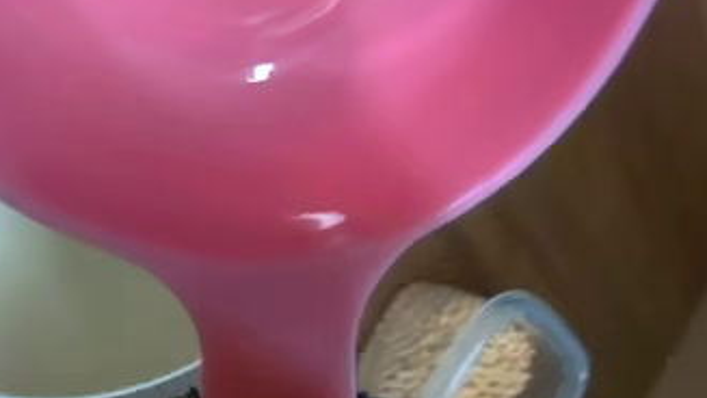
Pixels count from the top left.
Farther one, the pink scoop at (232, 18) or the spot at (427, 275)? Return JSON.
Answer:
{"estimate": "spot at (427, 275)"}
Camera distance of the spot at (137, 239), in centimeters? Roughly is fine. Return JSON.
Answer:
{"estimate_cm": 8}
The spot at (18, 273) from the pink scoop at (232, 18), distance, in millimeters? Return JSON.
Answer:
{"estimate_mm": 145}
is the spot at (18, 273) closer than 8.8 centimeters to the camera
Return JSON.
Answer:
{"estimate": false}
